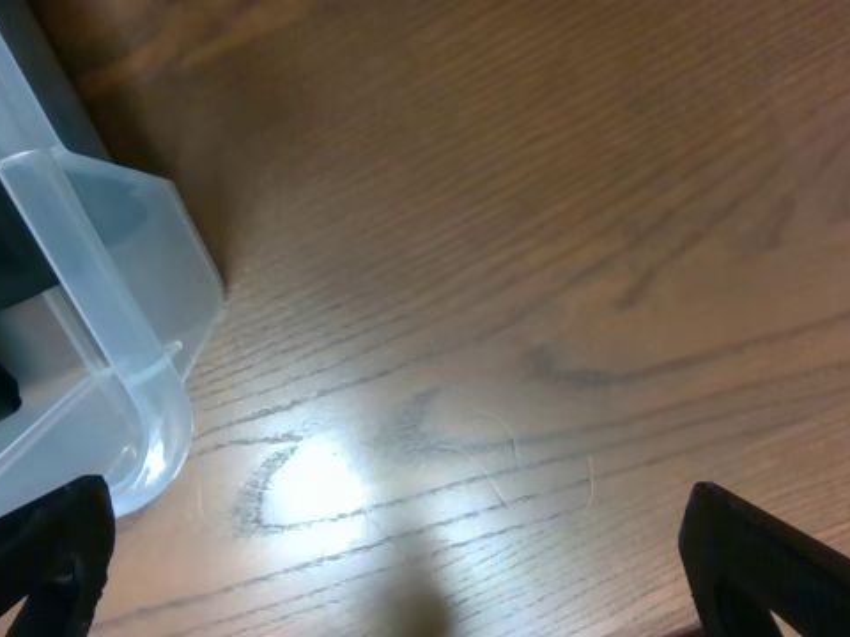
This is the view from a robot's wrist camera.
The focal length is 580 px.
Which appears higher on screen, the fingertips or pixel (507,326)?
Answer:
Pixel (507,326) is higher in the frame.
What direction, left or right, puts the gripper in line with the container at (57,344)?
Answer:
I'm going with left.
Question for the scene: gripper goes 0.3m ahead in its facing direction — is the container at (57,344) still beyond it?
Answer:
No.
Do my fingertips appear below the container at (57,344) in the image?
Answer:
Yes.
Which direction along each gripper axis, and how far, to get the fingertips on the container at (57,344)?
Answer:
Move 0.162m to the left, 0.054m down and 0.169m forward.
